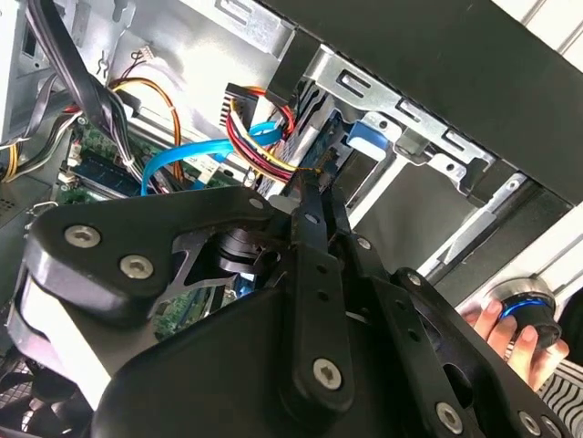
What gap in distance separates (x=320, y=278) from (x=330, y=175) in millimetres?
83

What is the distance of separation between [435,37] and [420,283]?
7.9 cm

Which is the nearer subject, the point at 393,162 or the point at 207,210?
the point at 207,210

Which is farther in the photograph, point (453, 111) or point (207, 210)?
point (453, 111)

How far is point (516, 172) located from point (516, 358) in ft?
1.001

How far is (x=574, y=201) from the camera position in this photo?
142mm

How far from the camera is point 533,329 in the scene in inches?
14.16

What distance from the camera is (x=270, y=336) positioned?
73 mm

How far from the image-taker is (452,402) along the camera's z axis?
0.069 metres

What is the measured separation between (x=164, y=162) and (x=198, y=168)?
0.074 m

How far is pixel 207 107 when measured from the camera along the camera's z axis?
0.982 feet

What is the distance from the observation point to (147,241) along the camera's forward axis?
3.04 inches

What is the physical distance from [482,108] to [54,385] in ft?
1.316

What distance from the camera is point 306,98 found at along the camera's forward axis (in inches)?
8.79

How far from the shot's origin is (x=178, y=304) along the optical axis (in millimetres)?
406

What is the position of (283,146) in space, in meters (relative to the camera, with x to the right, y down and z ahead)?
(-0.003, -0.042, 0.213)

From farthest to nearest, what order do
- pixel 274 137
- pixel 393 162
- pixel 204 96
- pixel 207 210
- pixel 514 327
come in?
pixel 514 327, pixel 204 96, pixel 274 137, pixel 393 162, pixel 207 210

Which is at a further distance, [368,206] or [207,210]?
[368,206]

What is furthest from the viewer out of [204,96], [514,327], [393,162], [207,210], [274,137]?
[514,327]

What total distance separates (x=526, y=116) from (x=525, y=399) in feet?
0.304

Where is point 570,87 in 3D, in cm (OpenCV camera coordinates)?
(9.4, -4.4, 12.0)

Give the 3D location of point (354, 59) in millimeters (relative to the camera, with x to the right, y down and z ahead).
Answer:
(21, -52, 118)

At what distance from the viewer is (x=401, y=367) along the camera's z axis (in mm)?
74
